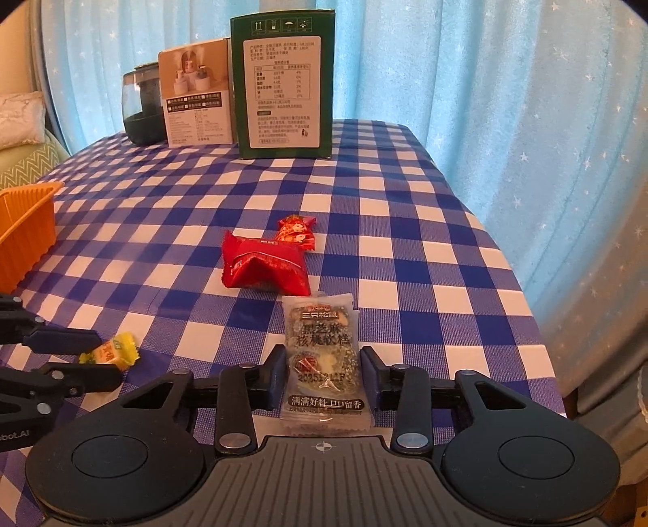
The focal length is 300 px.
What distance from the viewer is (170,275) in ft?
0.722

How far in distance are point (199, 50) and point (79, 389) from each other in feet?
1.552

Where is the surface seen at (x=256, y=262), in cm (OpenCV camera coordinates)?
(-4.1, -1.1, 18.7)

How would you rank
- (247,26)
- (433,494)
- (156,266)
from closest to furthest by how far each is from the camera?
1. (433,494)
2. (156,266)
3. (247,26)

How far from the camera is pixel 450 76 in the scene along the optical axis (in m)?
0.502

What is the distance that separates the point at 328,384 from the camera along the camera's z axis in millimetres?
126

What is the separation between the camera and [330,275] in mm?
224

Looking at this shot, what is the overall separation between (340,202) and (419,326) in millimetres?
155

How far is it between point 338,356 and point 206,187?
27.7 cm

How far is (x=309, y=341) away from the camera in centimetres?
14.0

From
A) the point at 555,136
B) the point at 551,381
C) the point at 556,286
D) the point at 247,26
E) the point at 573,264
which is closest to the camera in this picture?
the point at 551,381

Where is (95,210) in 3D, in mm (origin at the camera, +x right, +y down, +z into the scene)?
(-292, -90, 300)

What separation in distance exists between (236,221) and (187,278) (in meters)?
0.080

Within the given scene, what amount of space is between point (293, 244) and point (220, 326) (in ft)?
0.248

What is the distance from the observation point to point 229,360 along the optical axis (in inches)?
6.69

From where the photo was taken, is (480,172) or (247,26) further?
(480,172)

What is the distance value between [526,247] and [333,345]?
71.7 cm

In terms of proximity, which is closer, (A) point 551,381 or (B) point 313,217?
(A) point 551,381

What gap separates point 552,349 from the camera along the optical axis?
0.861 meters

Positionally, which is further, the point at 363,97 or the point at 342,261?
the point at 363,97

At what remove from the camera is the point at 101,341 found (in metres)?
0.167

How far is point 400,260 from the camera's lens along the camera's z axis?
23.7 centimetres

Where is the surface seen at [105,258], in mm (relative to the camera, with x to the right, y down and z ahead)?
(-210, -21, 236)
